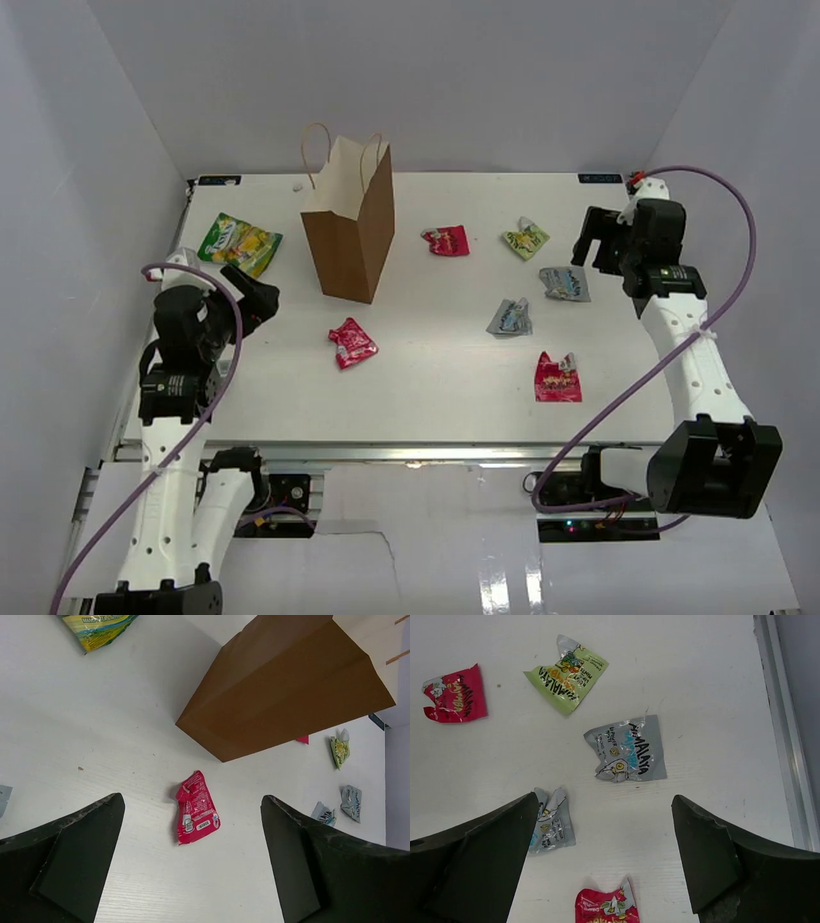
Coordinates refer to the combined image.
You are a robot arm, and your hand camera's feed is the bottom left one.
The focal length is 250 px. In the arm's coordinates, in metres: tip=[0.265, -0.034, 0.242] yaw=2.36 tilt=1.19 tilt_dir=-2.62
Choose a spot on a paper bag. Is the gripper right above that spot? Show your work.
Paper bag: at (288, 685)
Where the gripper would land: (101, 815)
Offset right in the image: about 0.132 m
Offset up in the image: about 0.131 m
Image right, in the arm's axes = (cos(yaw), sin(yaw)) = (cos(2.36), sin(2.36)) = (-0.710, 0.704)
Image up, in the arm's axes = (-sin(yaw), cos(yaw)) = (-0.704, -0.710)
Move = offset right * image right + offset up * image up = 0.132 * (-0.710, 0.704) + 0.131 * (-0.704, -0.710) = (-0.186, 0.000) m
Goal = tip + move = (0.265, -0.034) + (-0.186, 0.000) = (0.079, -0.034) m
Distance to move = sqrt((-0.186)^2 + 0.000^2) = 0.186 m
Lined up (within 0.02 m)? 0.186 >= 0.02, so no
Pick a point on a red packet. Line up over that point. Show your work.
Red packet: at (195, 807)
Where the gripper would land: (101, 815)
Offset right in the image: about 0.139 m
Offset up in the image: about 0.016 m
Image right, in the arm's axes = (cos(yaw), sin(yaw)) = (cos(2.36), sin(2.36)) = (-0.710, 0.704)
Image up, in the arm's axes = (-sin(yaw), cos(yaw)) = (-0.704, -0.710)
Move = offset right * image right + offset up * image up = 0.139 * (-0.710, 0.704) + 0.016 * (-0.704, -0.710) = (-0.110, 0.086) m
Goal = tip + move = (0.265, -0.034) + (-0.110, 0.086) = (0.155, 0.052) m
Distance to move = sqrt((-0.110)^2 + 0.086^2) = 0.140 m
Already lined up (within 0.02 m)? 0.140 >= 0.02, so no
